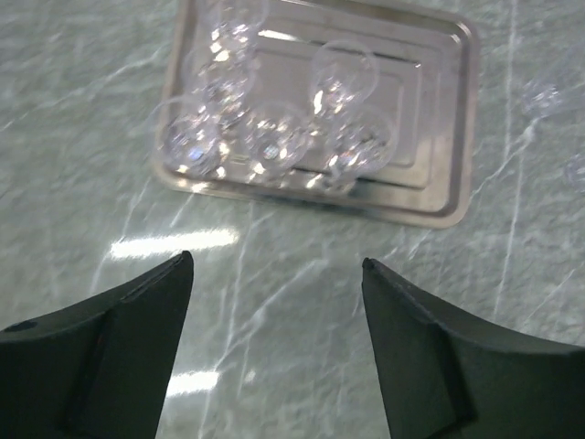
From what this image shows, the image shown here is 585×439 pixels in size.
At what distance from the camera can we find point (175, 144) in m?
0.38

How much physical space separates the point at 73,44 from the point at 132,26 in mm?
65

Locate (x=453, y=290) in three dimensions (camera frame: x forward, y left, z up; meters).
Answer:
(0.395, -0.180, -0.076)

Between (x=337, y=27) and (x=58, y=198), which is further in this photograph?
(x=337, y=27)

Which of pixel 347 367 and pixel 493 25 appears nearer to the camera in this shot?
pixel 347 367

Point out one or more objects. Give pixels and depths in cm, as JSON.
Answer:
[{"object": "tray", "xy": [462, 137], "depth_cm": 40.9}, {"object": "bare marble table", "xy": [275, 367], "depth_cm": 36.8}]

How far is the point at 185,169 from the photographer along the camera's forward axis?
1.233 ft

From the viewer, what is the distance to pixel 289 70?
402 mm

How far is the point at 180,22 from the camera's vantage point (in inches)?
15.37

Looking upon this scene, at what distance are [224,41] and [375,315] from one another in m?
0.37

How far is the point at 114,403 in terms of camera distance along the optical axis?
8.6 cm

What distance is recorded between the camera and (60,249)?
0.36 meters

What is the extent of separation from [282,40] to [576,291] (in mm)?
444

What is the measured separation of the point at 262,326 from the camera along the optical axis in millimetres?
371

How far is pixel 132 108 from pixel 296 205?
0.669ft

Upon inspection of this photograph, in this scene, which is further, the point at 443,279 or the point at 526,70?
the point at 526,70

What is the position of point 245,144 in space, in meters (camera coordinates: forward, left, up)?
(0.388, 0.050, 0.084)

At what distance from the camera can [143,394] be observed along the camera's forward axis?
10.2 centimetres
